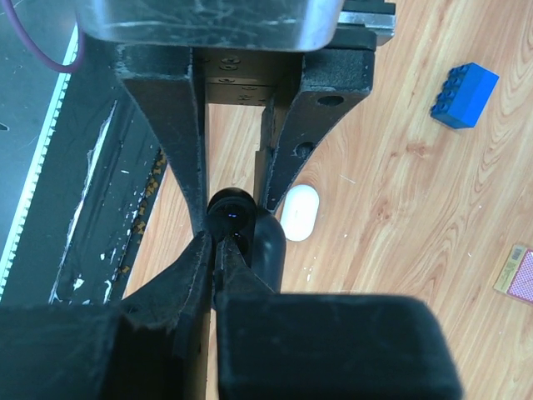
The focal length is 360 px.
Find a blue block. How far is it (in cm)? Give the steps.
Position in the image: (462, 99)
Endpoints: (443, 85), (483, 105)
Apparent size = sqrt((483 - 443)^2 + (105 - 85)^2) = 45 px
Actual size ≈ 4.9 cm
Depth = focal length * actual size / apparent size = 360 * 4.9 / 45 = 39.2 cm
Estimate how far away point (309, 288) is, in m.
0.454
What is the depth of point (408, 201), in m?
0.451
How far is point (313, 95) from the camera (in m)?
0.104
